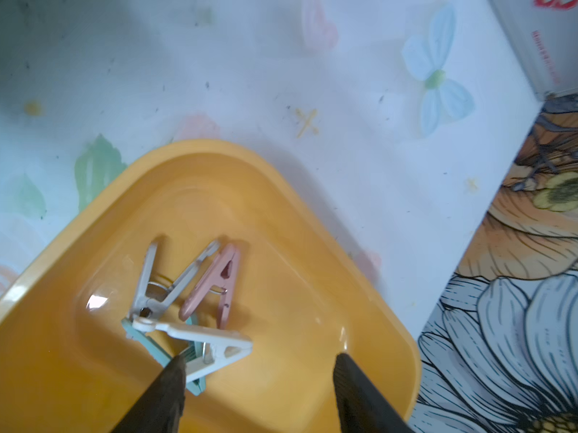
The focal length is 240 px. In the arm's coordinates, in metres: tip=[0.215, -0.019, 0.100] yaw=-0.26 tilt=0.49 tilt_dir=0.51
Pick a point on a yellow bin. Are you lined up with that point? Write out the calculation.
Yellow bin: at (84, 372)
Spot straight below the gripper: (221, 289)
Error right in the image ≈ -0.084 m
Error up in the image ≈ -0.041 m
Image right, in the arm's axes = (cos(yaw), sin(yaw)) = (cos(-0.26), sin(-0.26)) = (0.966, -0.257)
Image up, in the arm's axes = (-sin(yaw), cos(yaw)) = (0.257, 0.966)
Move = error right · image right + error up · image up = -0.084 · (0.966, -0.257) + (-0.041) · (0.257, 0.966) = (-0.092, -0.018) m
Goal = tip + move = (0.215, -0.019) + (-0.092, -0.018) = (0.123, -0.037) m
Distance to move = √((-0.092)² + (-0.018)²) = 0.094 m
Lined up (within 0.02 m)? 0.094 ≥ 0.02, so no
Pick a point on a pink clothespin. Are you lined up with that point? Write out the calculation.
Pink clothespin: at (219, 275)
Spot straight below the gripper: (221, 289)
Error right in the image ≈ -0.001 m
Error up in the image ≈ 0.010 m
Image right, in the arm's axes = (cos(yaw), sin(yaw)) = (cos(-0.26), sin(-0.26)) = (0.966, -0.257)
Image up, in the arm's axes = (-sin(yaw), cos(yaw)) = (0.257, 0.966)
Move = error right · image right + error up · image up = -0.001 · (0.966, -0.257) + 0.010 · (0.257, 0.966) = (0.002, 0.010) m
Goal = tip + move = (0.215, -0.019) + (0.002, 0.010) = (0.217, -0.009) m
Distance to move = √(0.002² + 0.010²) = 0.010 m
Lined up (within 0.02 m)? 0.010 < 0.02, so yes
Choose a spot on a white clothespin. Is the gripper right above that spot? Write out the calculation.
White clothespin: at (229, 345)
Spot straight below the gripper: (221, 289)
Error right in the image ≈ 0.003 m
Error up in the image ≈ -0.030 m
Image right, in the arm's axes = (cos(yaw), sin(yaw)) = (cos(-0.26), sin(-0.26)) = (0.966, -0.257)
Image up, in the arm's axes = (-sin(yaw), cos(yaw)) = (0.257, 0.966)
Move = error right · image right + error up · image up = 0.003 · (0.966, -0.257) + (-0.030) · (0.257, 0.966) = (-0.005, -0.030) m
Goal = tip + move = (0.215, -0.019) + (-0.005, -0.030) = (0.210, -0.049) m
Distance to move = √((-0.005)² + (-0.030)²) = 0.030 m
Lined up (within 0.02 m)? 0.030 ≥ 0.02, so no
